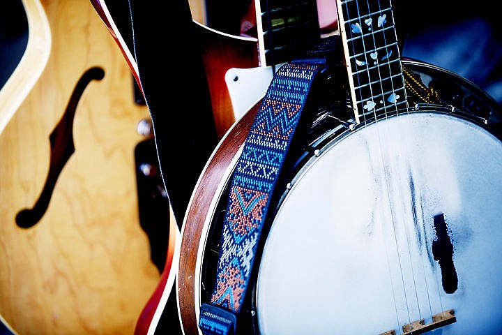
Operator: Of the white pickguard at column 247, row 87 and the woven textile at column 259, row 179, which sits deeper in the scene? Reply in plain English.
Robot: The white pickguard, by depth.
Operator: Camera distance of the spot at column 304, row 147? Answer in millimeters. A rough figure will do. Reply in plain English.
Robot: Estimated at 670 millimetres.
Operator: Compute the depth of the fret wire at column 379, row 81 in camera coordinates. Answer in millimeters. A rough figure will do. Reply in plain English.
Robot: Depth: 678 millimetres.
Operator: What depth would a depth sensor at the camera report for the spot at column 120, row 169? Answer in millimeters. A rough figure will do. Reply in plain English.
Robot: It's about 921 millimetres away.
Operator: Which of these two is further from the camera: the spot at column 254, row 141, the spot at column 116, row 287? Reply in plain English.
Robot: I'd go with the spot at column 116, row 287.
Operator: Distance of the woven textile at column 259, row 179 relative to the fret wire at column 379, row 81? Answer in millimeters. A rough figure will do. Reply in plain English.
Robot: ~157 millimetres
